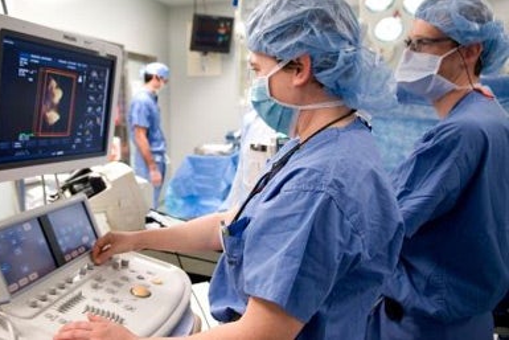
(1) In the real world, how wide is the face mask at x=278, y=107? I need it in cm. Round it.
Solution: 16
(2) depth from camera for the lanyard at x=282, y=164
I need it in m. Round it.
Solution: 1.31
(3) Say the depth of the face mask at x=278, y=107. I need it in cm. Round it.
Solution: 144
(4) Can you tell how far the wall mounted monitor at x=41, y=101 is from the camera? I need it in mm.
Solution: 1413
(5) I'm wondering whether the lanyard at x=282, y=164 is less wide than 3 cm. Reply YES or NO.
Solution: YES.
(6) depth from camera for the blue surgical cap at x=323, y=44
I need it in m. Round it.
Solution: 1.29
